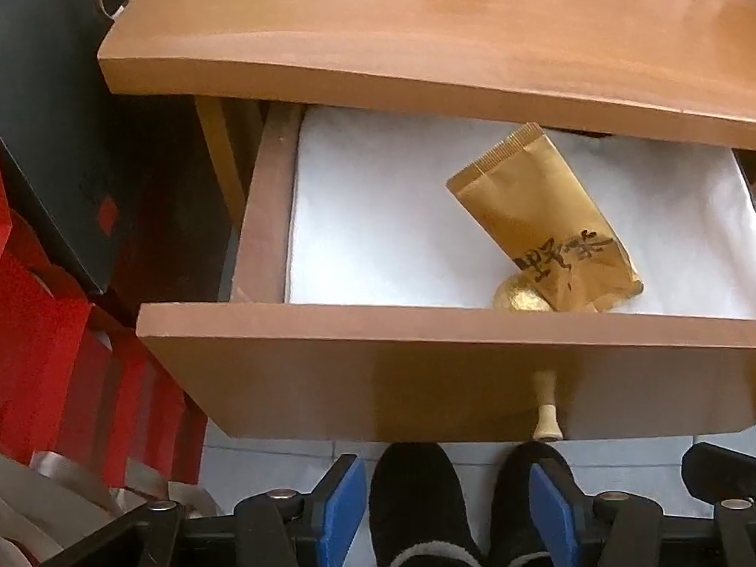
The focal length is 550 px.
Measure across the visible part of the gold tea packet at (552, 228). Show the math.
Real size ≈ 5.4 cm
Edge pixels: (512, 260), (591, 199)
Apparent size = √((591 - 512)² + (260 - 199)²) = 100 px
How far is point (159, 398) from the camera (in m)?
0.477
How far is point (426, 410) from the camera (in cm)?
26.3
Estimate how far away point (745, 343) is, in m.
0.214
